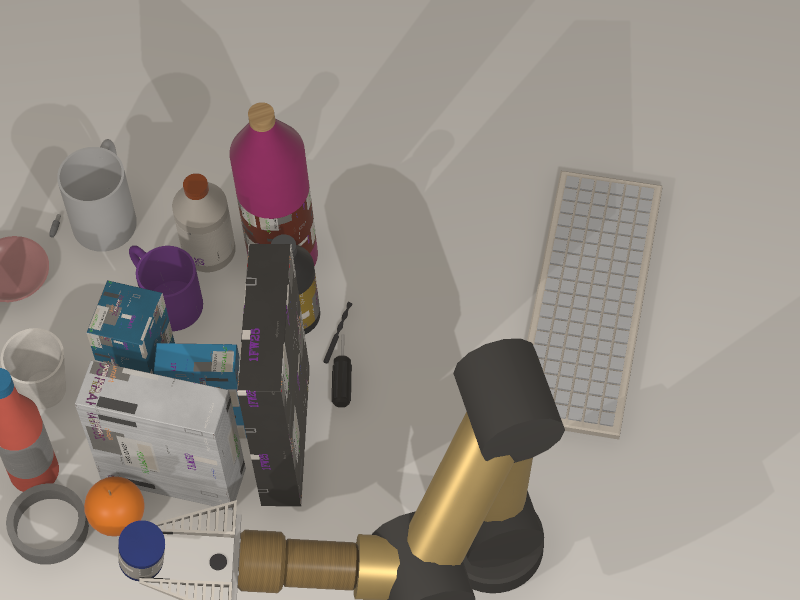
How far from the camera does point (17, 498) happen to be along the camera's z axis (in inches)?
106.07

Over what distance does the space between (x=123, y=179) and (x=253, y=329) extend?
407 millimetres

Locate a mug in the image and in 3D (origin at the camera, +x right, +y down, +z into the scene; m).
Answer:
(97,197), at (-0.385, -0.131, 2.923)

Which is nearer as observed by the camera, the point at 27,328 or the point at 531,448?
the point at 531,448

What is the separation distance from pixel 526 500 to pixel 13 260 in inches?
29.82

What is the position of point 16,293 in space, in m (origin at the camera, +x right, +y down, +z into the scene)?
(-0.478, -0.008, 2.857)

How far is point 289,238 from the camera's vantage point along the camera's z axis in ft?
8.846

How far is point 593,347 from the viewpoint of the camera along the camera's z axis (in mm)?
2775

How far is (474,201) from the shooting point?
2906mm

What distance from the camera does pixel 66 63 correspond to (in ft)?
9.963

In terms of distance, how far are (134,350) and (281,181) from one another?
0.260 meters

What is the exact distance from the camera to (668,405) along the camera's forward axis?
2.751 metres

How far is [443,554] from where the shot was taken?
2.395 m

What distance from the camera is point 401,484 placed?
2712mm

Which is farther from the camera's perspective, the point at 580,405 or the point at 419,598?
the point at 580,405

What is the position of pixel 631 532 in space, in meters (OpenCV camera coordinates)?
(0.269, 0.271, 2.670)

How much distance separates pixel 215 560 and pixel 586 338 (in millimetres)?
523

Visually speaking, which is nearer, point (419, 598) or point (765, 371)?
point (419, 598)
